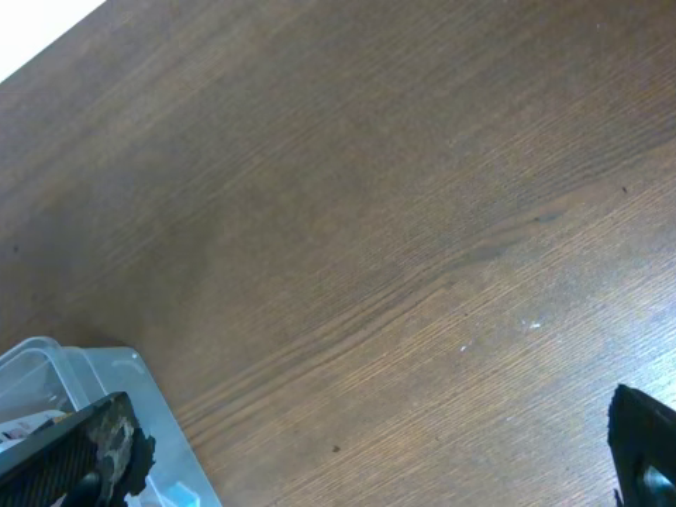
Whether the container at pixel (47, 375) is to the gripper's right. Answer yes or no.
no
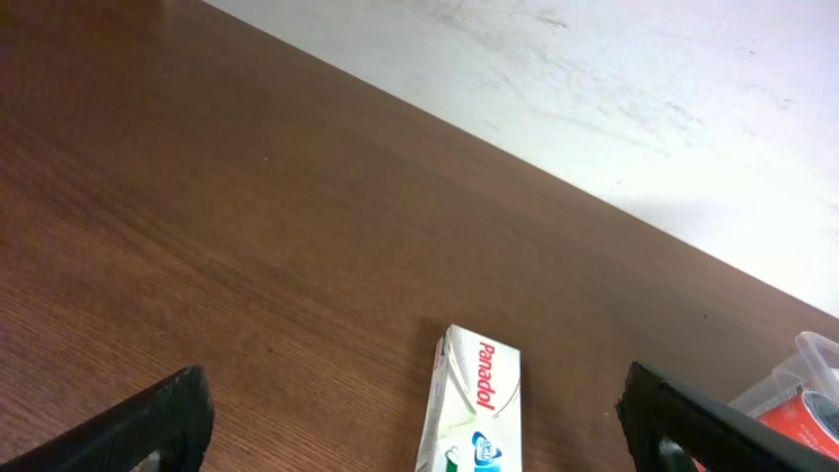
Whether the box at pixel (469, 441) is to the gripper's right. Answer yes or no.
yes
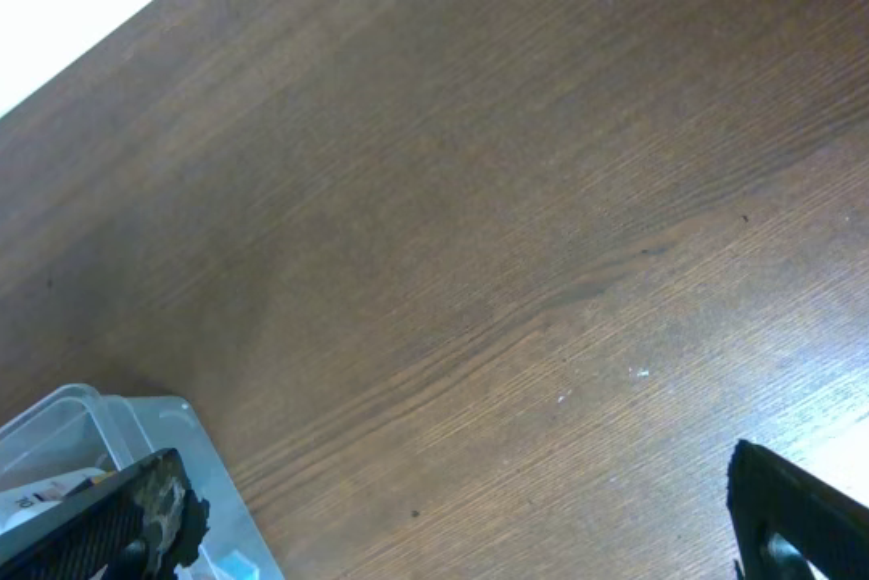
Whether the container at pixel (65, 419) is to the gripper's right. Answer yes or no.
no
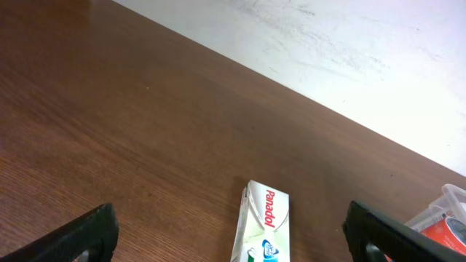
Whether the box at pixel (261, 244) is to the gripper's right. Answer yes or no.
yes
